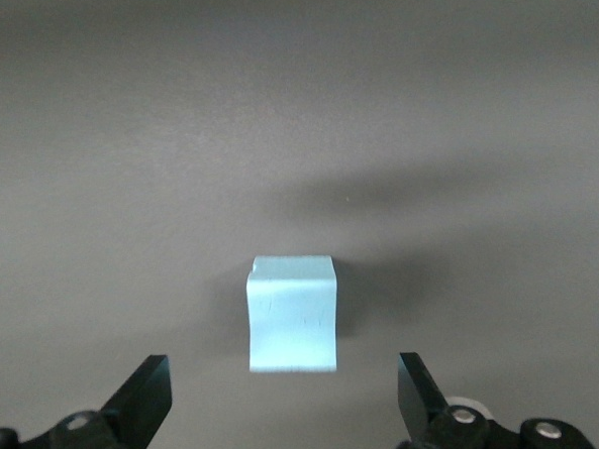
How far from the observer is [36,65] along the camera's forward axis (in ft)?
0.909

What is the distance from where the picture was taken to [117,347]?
0.312 meters

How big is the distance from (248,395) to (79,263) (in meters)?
0.168

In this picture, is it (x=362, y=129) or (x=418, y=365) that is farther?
(x=362, y=129)

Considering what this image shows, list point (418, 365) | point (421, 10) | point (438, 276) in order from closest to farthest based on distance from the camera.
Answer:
point (418, 365) → point (421, 10) → point (438, 276)

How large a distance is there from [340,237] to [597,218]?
0.197 metres

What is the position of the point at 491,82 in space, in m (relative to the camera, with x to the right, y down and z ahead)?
(0.137, -0.101, 0.275)

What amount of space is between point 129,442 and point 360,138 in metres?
0.229

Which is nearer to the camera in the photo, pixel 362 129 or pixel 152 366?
pixel 152 366

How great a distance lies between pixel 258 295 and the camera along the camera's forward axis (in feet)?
0.798

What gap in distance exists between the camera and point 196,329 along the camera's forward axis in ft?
1.012

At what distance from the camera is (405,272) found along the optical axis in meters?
0.299

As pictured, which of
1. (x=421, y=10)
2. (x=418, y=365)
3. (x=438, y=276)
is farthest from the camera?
(x=438, y=276)

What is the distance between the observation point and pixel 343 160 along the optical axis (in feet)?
0.936

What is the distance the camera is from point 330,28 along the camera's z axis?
0.271 m

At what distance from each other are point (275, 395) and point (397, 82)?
0.852ft

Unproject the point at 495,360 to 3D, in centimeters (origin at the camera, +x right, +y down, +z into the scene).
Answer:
(15.9, 11.1, 31.0)

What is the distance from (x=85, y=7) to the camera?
27.1 cm

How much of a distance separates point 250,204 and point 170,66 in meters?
0.111

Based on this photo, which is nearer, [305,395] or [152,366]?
[152,366]

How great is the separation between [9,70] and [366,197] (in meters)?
0.266

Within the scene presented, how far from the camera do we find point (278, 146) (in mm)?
284

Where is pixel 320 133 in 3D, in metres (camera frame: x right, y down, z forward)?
(0.015, -0.065, 0.282)
